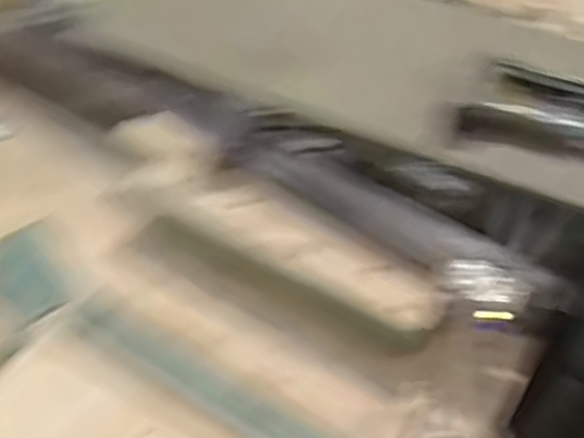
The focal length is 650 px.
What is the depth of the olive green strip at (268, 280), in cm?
76.2
